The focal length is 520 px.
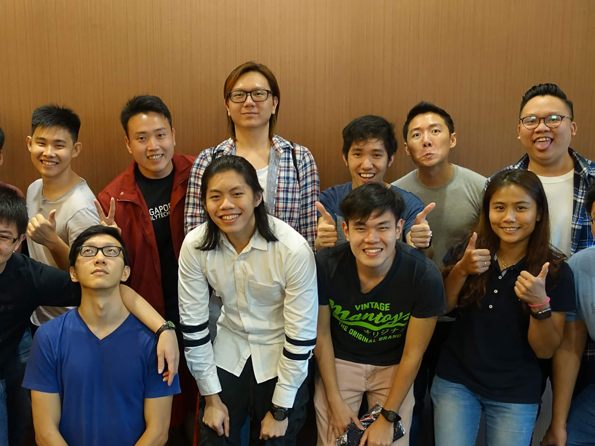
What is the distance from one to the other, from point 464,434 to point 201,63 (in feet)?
7.03

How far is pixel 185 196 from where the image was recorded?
232cm

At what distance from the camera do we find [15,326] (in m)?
1.91

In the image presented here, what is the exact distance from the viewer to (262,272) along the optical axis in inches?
75.9

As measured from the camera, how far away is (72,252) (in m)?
1.82

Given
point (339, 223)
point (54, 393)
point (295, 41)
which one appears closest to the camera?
point (54, 393)

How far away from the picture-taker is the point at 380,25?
277 centimetres

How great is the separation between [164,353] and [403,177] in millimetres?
1460

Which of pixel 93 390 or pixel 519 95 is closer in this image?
pixel 93 390

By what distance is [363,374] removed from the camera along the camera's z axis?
6.74 ft

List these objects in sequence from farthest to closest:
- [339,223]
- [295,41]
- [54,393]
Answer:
[295,41] → [339,223] → [54,393]

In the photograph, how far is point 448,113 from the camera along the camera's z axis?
2.85 meters

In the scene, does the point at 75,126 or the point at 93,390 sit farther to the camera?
the point at 75,126

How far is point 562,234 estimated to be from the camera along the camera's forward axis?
7.89 ft

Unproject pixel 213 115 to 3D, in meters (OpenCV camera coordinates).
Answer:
(-0.46, -0.59, 2.80)

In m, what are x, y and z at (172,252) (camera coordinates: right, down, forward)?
(-0.58, 0.13, 2.34)

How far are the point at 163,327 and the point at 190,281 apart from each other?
0.21m

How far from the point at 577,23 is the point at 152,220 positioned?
2353 millimetres

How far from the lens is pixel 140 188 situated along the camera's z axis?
2.33m

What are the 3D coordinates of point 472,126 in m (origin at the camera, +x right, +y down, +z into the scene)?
(0.91, -0.51, 2.86)

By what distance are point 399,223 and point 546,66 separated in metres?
1.47

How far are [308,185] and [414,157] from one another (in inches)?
20.5

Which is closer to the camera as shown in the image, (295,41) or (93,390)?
(93,390)
